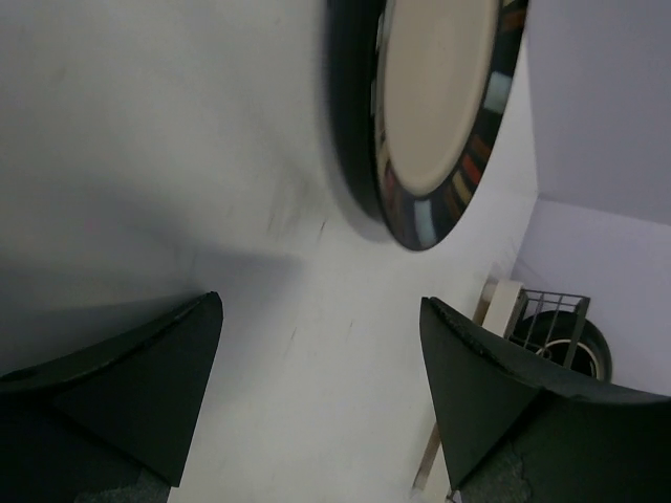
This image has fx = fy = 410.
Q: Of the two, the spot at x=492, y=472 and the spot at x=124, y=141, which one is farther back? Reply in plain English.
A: Comparing the spot at x=492, y=472 with the spot at x=124, y=141, the object at greater depth is the spot at x=124, y=141.
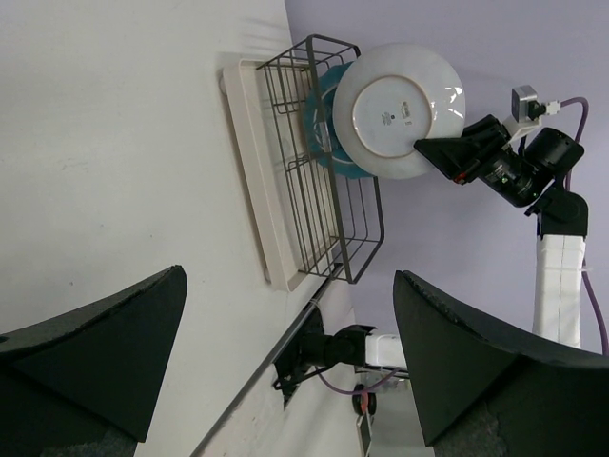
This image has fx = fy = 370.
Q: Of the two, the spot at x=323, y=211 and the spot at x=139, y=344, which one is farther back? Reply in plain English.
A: Comparing the spot at x=323, y=211 with the spot at x=139, y=344, the object at greater depth is the spot at x=323, y=211.
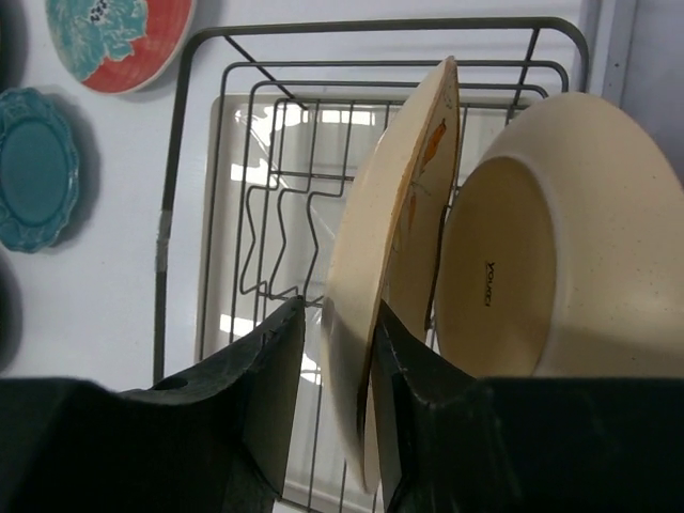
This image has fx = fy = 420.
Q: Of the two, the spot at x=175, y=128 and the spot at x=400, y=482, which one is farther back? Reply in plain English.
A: Comparing the spot at x=175, y=128 with the spot at x=400, y=482, the object at greater depth is the spot at x=175, y=128.
